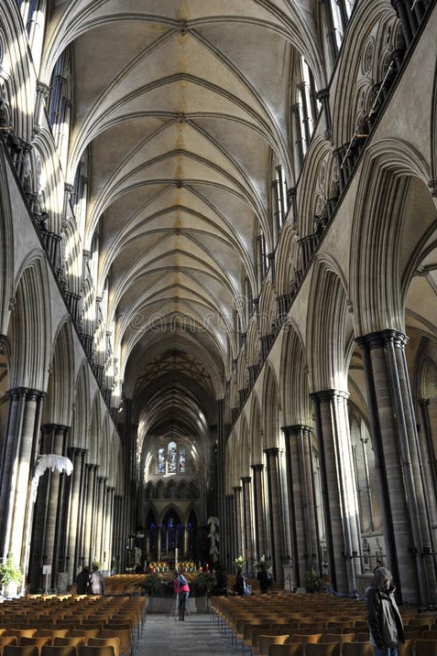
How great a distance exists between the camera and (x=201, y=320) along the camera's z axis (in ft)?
122

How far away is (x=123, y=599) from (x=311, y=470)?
7.72 metres

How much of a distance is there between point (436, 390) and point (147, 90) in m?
14.1

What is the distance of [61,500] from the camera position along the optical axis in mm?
18443

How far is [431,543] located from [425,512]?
19.4 inches

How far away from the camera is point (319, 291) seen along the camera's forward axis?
15468mm

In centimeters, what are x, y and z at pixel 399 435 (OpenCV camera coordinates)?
(333, 196, 1085)

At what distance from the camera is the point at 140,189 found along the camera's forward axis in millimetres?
25654

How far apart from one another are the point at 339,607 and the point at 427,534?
2082 mm

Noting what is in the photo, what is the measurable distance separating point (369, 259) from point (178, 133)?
13217mm

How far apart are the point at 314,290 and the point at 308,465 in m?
6.10

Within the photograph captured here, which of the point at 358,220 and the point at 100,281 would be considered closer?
the point at 358,220

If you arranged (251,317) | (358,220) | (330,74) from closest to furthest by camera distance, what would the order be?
1. (358,220)
2. (330,74)
3. (251,317)

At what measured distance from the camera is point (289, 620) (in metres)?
7.47

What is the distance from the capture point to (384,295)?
11.8m

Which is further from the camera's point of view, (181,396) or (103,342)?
(181,396)

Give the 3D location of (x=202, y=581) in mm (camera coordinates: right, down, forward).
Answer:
(-558, 8902, 20610)

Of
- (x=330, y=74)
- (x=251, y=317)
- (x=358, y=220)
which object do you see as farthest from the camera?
(x=251, y=317)

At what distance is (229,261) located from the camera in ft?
98.5

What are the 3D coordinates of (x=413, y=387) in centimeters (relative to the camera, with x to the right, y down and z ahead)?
(673, 205, 2038)

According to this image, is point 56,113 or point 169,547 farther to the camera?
point 169,547

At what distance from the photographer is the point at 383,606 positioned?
5099 millimetres

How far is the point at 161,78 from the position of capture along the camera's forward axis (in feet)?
64.0
